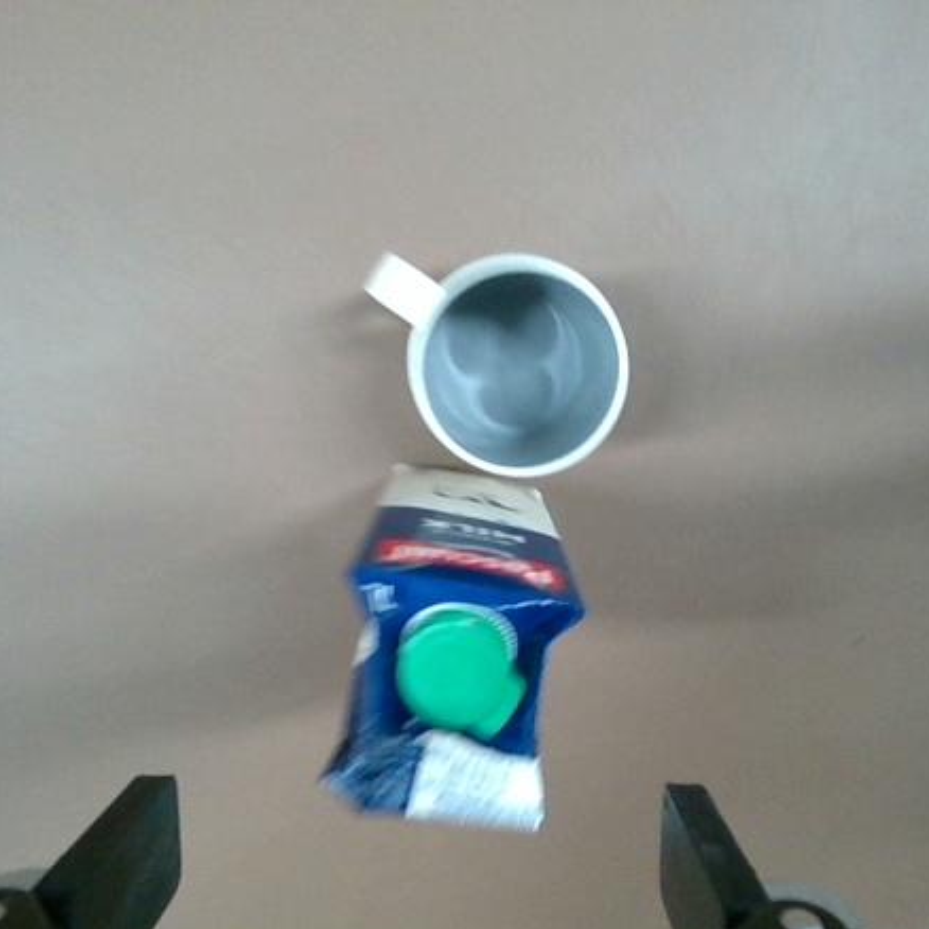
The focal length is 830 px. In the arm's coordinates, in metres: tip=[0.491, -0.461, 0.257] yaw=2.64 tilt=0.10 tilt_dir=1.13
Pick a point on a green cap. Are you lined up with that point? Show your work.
Green cap: at (459, 679)
Spot straight below the gripper: (435, 689)
Gap right in the image ≈ 0.007 m
Gap up in the image ≈ 0.002 m
Image right, in the arm's axes = (cos(yaw), sin(yaw)) = (cos(2.64), sin(2.64)) = (-0.877, 0.481)
Image up, in the arm's axes = (-sin(yaw), cos(yaw)) = (-0.481, -0.877)
Move = gap right × image right + gap up × image up = 0.007 × (-0.877, 0.481) + 0.002 × (-0.481, -0.877) = (-0.007, 0.002) m
Goal = tip + move = (0.491, -0.461) + (-0.007, 0.002) = (0.484, -0.459) m
Length of the move = √((-0.007)² + 0.002²) = 0.007 m
Lined up (within 0.02 m)? 0.007 < 0.02, so yes
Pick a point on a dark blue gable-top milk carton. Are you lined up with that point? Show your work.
Dark blue gable-top milk carton: at (463, 584)
Spot straight below the gripper: (435, 689)
Gap right in the image ≈ 0.008 m
Gap up in the image ≈ 0.027 m
Image right, in the arm's axes = (cos(yaw), sin(yaw)) = (cos(2.64), sin(2.64)) = (-0.877, 0.481)
Image up, in the arm's axes = (-sin(yaw), cos(yaw)) = (-0.481, -0.877)
Move = gap right × image right + gap up × image up = 0.008 × (-0.877, 0.481) + 0.027 × (-0.481, -0.877) = (-0.020, -0.020) m
Goal = tip + move = (0.491, -0.461) + (-0.020, -0.020) = (0.471, -0.481) m
Length of the move = √((-0.020)² + (-0.020)²) = 0.028 m
Lined up (within 0.02 m)? 0.028 ≥ 0.02, so no
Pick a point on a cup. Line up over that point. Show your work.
Cup: at (516, 355)
Spot straight below the gripper: (435, 689)
Gap right in the image ≈ 0.035 m
Gap up in the image ≈ 0.094 m
Image right, in the arm's axes = (cos(yaw), sin(yaw)) = (cos(2.64), sin(2.64)) = (-0.877, 0.481)
Image up, in the arm's axes = (-sin(yaw), cos(yaw)) = (-0.481, -0.877)
Move = gap right × image right + gap up × image up = 0.035 × (-0.877, 0.481) + 0.094 × (-0.481, -0.877) = (-0.076, -0.066) m
Goal = tip + move = (0.491, -0.461) + (-0.076, -0.066) = (0.415, -0.527) m
Length of the move = √((-0.076)² + (-0.066)²) = 0.101 m
Lined up before moving (within 0.02 m)? 0.101 ≥ 0.02, so no
